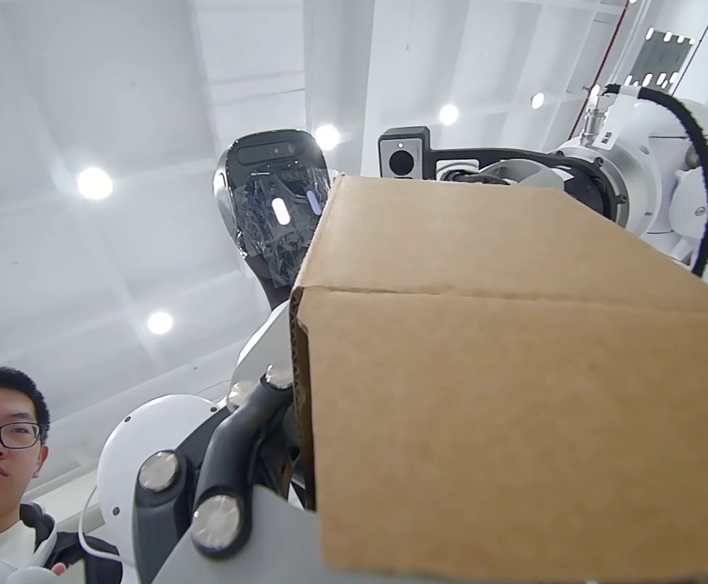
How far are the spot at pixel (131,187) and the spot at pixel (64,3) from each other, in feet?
5.2 feet
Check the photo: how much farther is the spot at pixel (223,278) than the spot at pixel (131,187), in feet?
2.8 feet
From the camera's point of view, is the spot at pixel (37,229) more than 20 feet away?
no
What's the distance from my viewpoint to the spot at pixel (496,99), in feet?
14.9 feet
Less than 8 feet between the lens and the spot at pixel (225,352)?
no
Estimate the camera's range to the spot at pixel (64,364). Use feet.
12.8 feet
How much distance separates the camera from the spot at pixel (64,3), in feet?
8.7 feet
